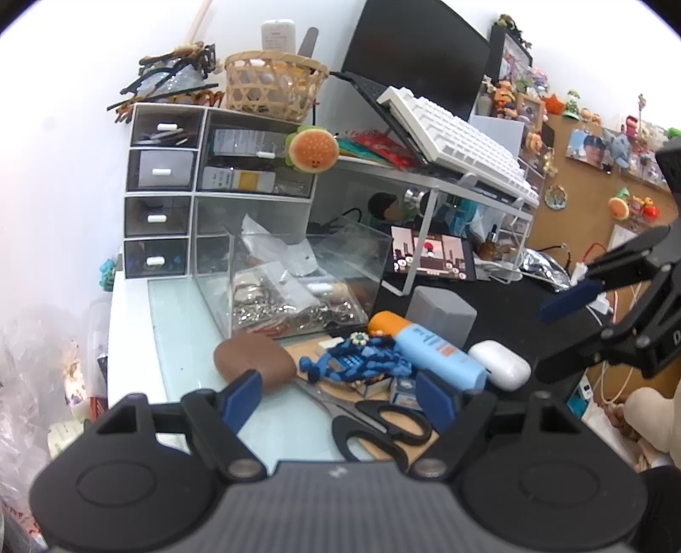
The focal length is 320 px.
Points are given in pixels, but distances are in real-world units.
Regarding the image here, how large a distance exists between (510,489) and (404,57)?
0.608m

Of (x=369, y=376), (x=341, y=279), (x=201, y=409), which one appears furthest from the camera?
(x=341, y=279)

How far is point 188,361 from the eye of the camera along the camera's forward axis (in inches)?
8.12

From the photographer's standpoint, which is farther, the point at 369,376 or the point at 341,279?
the point at 341,279

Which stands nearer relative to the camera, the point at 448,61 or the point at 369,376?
the point at 369,376

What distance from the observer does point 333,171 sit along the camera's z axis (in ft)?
1.823

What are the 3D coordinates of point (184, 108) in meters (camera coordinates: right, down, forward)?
(-0.154, -0.192, 0.245)

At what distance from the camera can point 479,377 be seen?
0.217 metres

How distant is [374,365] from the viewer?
8.01 inches

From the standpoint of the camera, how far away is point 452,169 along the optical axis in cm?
34.0

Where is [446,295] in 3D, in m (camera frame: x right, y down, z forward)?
(0.107, -0.004, 0.301)

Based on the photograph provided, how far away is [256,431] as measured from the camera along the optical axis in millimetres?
166

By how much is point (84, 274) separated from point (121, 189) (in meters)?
0.144

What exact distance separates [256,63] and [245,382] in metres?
0.299

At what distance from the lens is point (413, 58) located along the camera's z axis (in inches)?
17.12

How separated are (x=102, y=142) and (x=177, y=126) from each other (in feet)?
0.597

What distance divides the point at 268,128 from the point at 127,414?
12.81 inches

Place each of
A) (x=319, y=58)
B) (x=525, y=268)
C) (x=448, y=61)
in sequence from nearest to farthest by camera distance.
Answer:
(x=319, y=58)
(x=448, y=61)
(x=525, y=268)

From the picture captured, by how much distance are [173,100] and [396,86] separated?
0.381 meters

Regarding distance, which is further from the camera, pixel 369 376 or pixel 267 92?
pixel 267 92

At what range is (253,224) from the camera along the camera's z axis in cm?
34.8

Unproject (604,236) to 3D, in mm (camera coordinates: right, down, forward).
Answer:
(721, -170, 610)

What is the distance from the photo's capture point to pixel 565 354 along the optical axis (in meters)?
0.141
